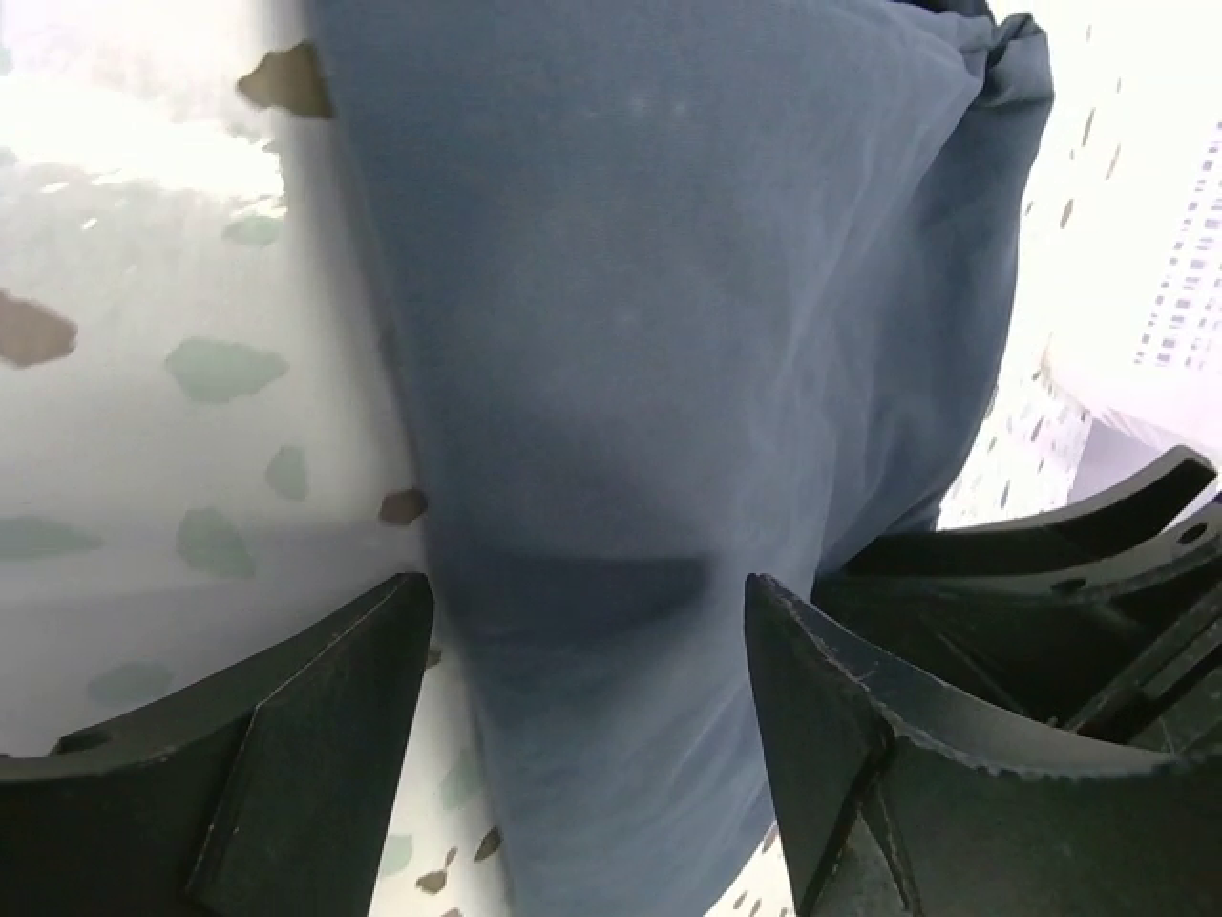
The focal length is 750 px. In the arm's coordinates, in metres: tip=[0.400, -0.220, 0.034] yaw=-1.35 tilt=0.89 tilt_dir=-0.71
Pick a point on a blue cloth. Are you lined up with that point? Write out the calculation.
Blue cloth: pixel (697, 237)
Going straight down, the gripper lands at: (560, 575)
Error right in the image ≈ 0.028 m
Error up in the image ≈ 0.065 m
Image right, in the arm's axes = (cos(yaw), sin(yaw)) = (cos(-1.35), sin(-1.35)) = (0.219, -0.976)
Image up, in the arm's axes = (-sin(yaw), cos(yaw)) = (0.976, 0.219)
Move = error right × image right + error up × image up = 0.028 × (0.219, -0.976) + 0.065 × (0.976, 0.219) = (0.070, -0.013) m
New position = tip + move = (0.400, -0.220) + (0.070, -0.013) = (0.470, -0.233) m
Length of the move = √(0.070² + (-0.013)²) = 0.071 m
Lined up (within 0.02 m)? 0.071 ≥ 0.02, so no
